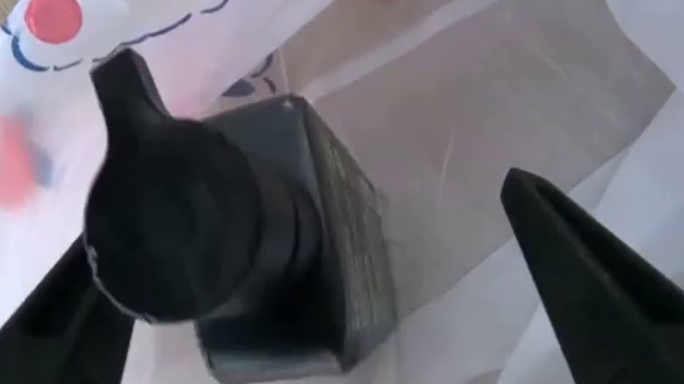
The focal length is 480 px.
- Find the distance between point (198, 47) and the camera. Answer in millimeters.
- 132 mm.
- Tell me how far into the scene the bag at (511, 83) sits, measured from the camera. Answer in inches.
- 7.5 in.
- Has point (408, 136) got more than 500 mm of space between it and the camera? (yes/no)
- No.
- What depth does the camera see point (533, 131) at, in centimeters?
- 18.3 cm.
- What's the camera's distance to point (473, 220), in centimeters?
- 18.0 cm.
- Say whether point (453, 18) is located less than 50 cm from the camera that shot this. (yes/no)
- Yes.
